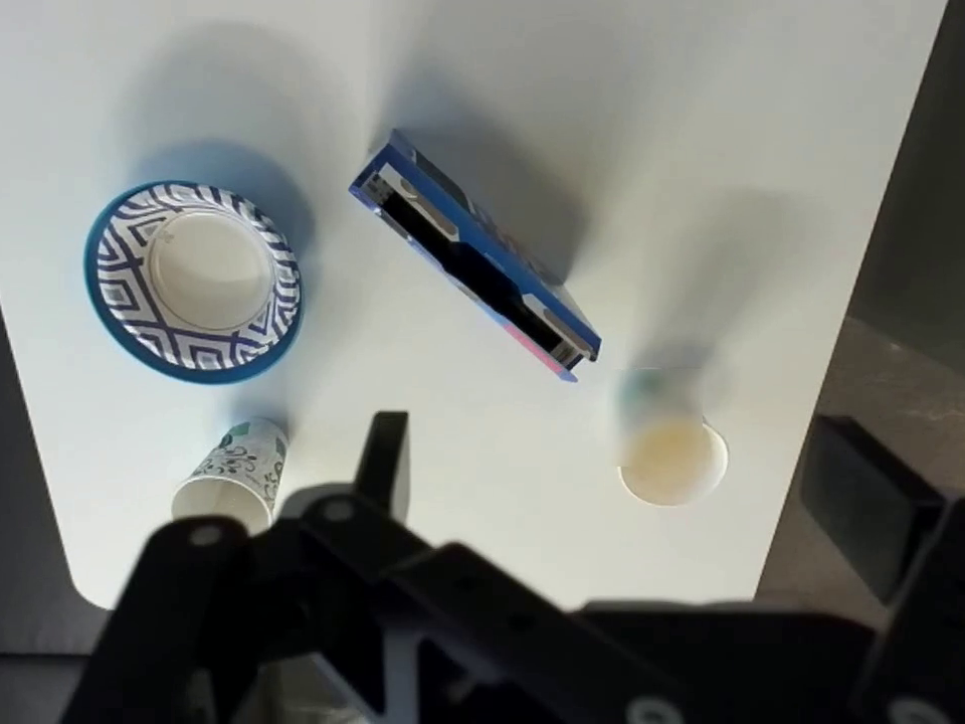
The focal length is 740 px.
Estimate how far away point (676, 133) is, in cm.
58.3
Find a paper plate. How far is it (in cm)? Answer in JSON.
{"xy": [190, 257], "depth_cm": 60.3}
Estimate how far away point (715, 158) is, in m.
0.591
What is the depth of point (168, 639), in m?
0.087
